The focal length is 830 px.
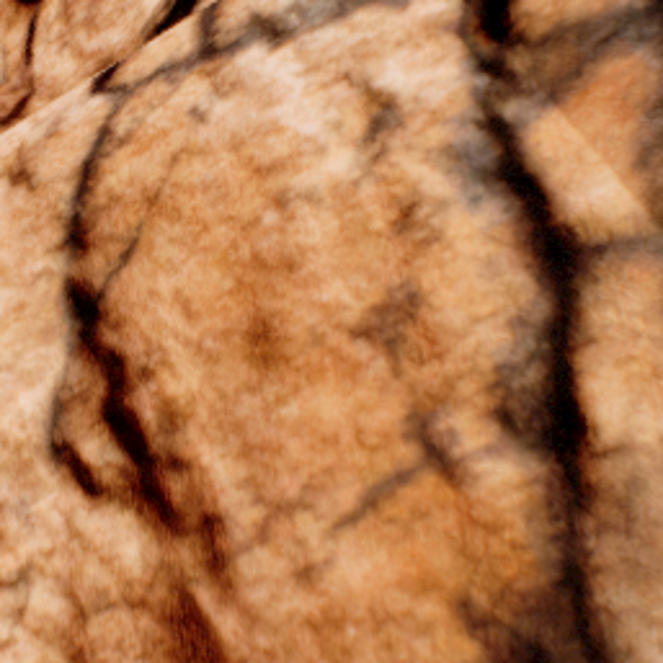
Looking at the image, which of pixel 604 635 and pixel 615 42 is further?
pixel 615 42

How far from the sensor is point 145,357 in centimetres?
481

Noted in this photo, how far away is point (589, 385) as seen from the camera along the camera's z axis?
12.4 feet

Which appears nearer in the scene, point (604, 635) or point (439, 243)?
point (604, 635)

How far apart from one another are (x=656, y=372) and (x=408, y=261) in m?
1.10

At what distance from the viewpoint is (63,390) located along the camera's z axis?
4.98 metres

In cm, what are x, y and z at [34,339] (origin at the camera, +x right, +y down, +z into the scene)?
(-188, 6, 506)

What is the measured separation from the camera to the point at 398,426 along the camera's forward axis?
4071mm

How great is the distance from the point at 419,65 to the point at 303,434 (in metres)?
1.99

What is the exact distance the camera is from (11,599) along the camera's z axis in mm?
5009

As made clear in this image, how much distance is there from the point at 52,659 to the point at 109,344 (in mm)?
1833

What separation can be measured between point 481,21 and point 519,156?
2.60ft

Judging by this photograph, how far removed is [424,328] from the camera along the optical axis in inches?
160

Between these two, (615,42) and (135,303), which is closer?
(615,42)

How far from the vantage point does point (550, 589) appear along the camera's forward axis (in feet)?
12.3

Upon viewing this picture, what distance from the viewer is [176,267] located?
4.72m

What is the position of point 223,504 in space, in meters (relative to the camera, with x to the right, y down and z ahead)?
(-0.60, 0.89, 4.51)

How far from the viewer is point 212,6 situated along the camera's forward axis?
5102 millimetres

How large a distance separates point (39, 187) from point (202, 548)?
2.55 metres

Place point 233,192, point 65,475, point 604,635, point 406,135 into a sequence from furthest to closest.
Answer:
point 65,475 → point 233,192 → point 406,135 → point 604,635

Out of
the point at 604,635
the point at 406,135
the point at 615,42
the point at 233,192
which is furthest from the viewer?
the point at 233,192

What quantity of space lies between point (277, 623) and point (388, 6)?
3.26 meters

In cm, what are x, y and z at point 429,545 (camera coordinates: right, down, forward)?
(38, 90, 400)
